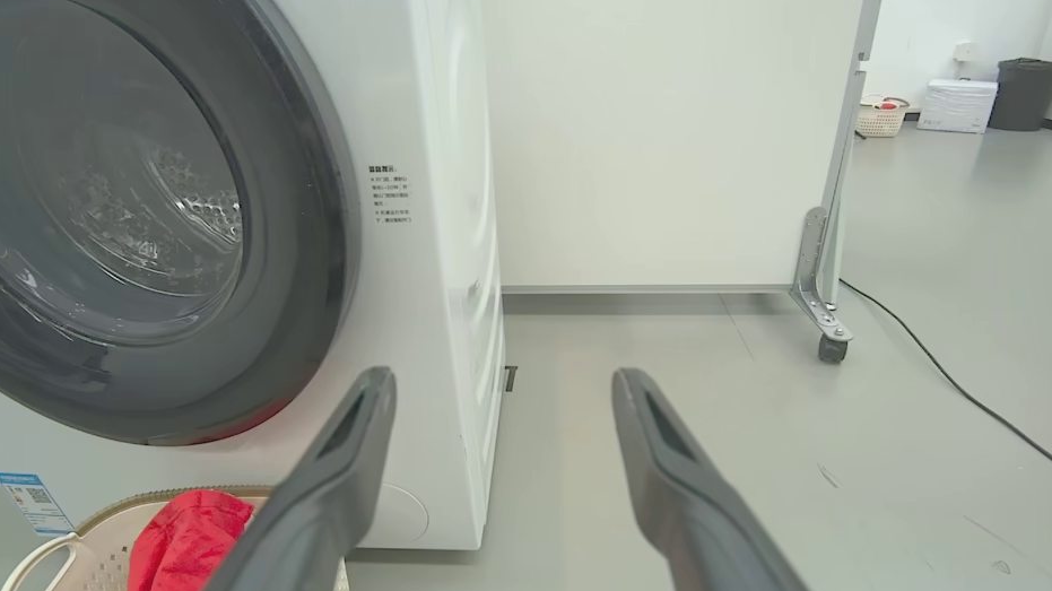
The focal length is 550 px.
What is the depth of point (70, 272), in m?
0.551
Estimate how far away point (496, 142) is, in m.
1.014
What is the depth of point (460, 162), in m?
0.526
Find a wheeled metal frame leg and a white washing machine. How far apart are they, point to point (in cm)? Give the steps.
Wheeled metal frame leg: pixel (836, 336), depth ≈ 95.7 cm
White washing machine: pixel (144, 121), depth ≈ 44.5 cm
Gap in the image plane ≈ 90.9 cm
Depth gap = 95.7 − 44.5 = 51.2 cm
Straight-line distance = √(gap in the image plane² + depth gap²) = √(90.9² + 51.2²) = 104.3 cm
